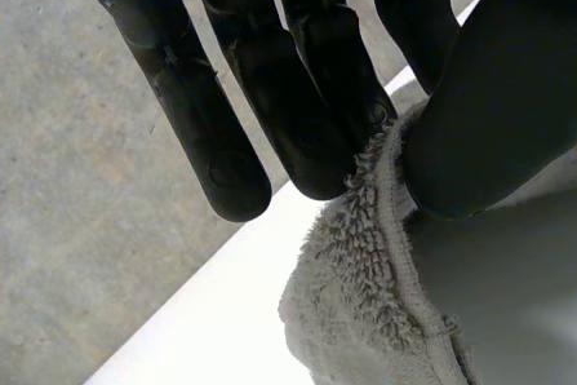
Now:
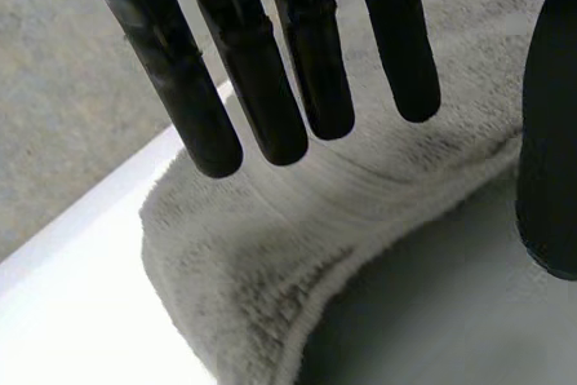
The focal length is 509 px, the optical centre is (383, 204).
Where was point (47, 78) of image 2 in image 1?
[147, 183]
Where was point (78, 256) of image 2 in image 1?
[198, 361]
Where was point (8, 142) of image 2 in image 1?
[116, 245]
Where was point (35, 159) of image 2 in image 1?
[139, 257]
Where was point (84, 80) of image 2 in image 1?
[179, 182]
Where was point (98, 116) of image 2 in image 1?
[192, 213]
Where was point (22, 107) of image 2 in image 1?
[127, 212]
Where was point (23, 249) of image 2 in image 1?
[134, 343]
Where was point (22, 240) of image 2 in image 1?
[130, 333]
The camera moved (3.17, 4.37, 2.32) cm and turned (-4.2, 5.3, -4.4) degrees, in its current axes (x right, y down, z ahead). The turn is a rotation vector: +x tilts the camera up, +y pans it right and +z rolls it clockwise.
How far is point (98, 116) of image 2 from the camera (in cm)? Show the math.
Same point in image 1: (192, 213)
Lens distortion: small
Without the rotation = (192, 213) rotated by (4.2, -5.3, 4.4) degrees = (137, 158)
Parallax in y = 158 - 116 = 42 px
Pixels from centre = 158 - 204 = -46 px
Depth = (focal length * move down - pixels from centre * move ahead) / parallax = (509 * 4.37 - (-46) * 2.32) / 42 = (2224.33 - (-106.72)) / 42 = 2331.05 / 42 = 55.5 cm
